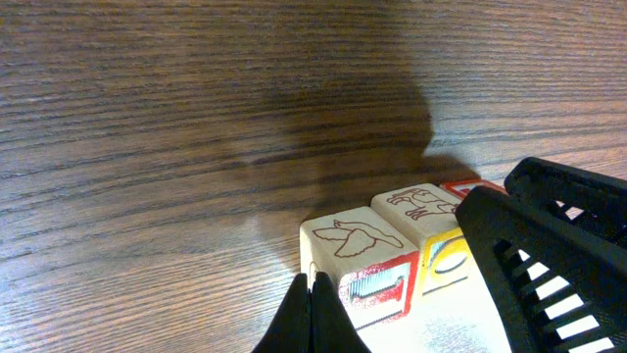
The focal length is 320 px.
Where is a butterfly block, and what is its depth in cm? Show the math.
Location: (354, 246)
Opposite edges: (319, 217), (408, 312)
Size in the image = sqrt((408 - 319)**2 + (312 - 217)**2) = 130 px
Physical size ~ 4.5 cm
Depth = focal length * physical size / size in the image = 320 * 4.5 / 130 = 11.1 cm
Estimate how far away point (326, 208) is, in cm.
11.9
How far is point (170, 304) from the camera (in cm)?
10.7
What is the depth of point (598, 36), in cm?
14.6
